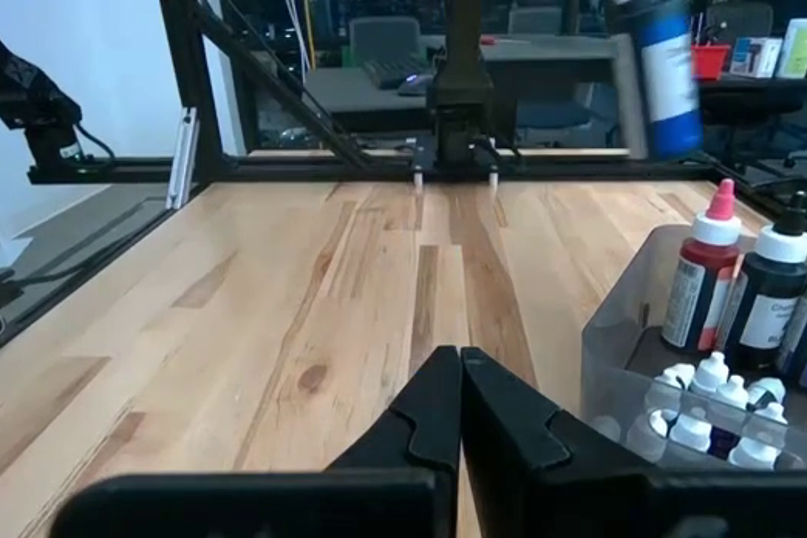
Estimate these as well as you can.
[request] longest dimension the bottle seen at 710,252
[reply] around 119 mm
[request] What distance is the bottle seen at 710,252 from the camera at?
[reply] around 323 mm
